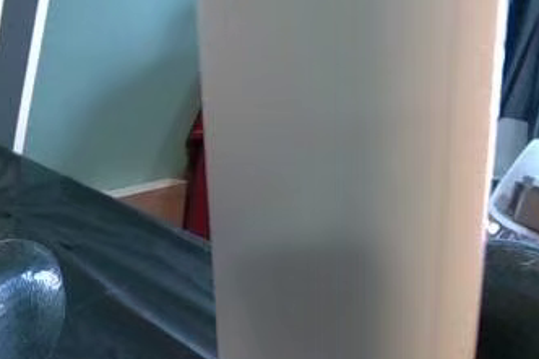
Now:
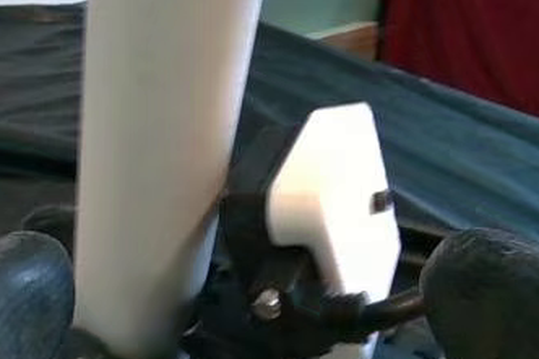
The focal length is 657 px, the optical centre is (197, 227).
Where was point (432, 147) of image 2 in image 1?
hidden
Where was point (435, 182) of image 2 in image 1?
out of view
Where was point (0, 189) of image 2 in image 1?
out of view
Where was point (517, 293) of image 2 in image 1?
on the gripper
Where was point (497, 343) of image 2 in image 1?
on the gripper
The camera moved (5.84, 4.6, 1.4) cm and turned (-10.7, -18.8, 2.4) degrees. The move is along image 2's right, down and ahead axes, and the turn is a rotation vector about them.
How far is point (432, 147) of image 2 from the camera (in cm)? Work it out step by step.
Same point in image 1: hidden, so can't triangulate
Depth by eye ≈ 54.5 cm
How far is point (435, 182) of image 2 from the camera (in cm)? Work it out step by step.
Same point in image 1: out of view, so can't triangulate
Depth by eye ≈ 49.0 cm
